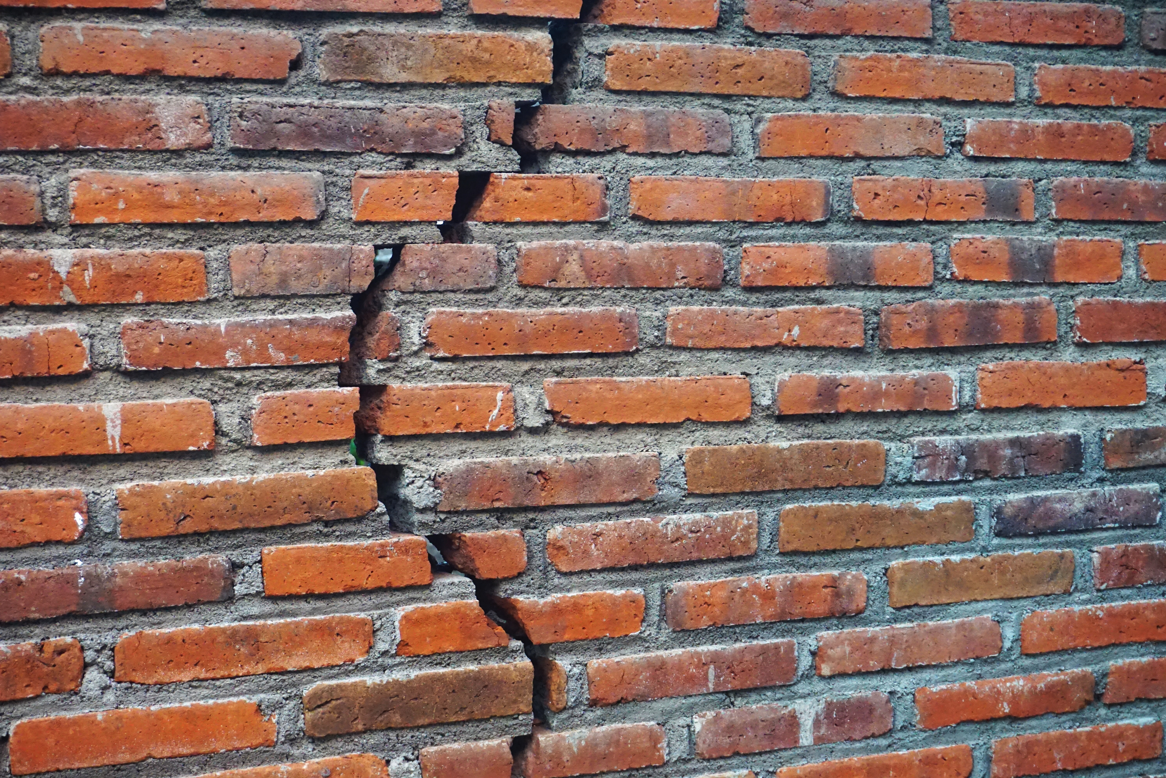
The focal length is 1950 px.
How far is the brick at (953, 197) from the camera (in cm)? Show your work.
Edges: (853, 197), (1033, 197)
Actual span ≈ 18.9 cm
Apparent span = 1033 − 853 = 180 px
Distance = focal length × actual span / apparent span = 1950 × 18.9 / 180 = 204.8 cm
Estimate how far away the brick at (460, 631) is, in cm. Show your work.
Edges: (396, 648), (509, 636)
Actual span ≈ 10.5 cm
Apparent span = √((509 − 396)² + (648 − 636)²) = 114 px
Distance = focal length × actual span / apparent span = 1950 × 10.5 / 114 = 179.6 cm
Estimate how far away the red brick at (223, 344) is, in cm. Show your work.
Edges: (122, 345), (349, 336)
Actual span ≈ 19.8 cm
Apparent span = √((349 − 122)² + (345 − 336)²) = 227 px
Distance = focal length × actual span / apparent span = 1950 × 19.8 / 227 = 170.1 cm
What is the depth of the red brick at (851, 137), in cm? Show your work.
Edges: (758, 134), (943, 134)
Actual span ≈ 19.0 cm
Apparent span = 943 − 758 = 185 px
Distance = focal length × actual span / apparent span = 1950 × 19.0 / 185 = 200.3 cm
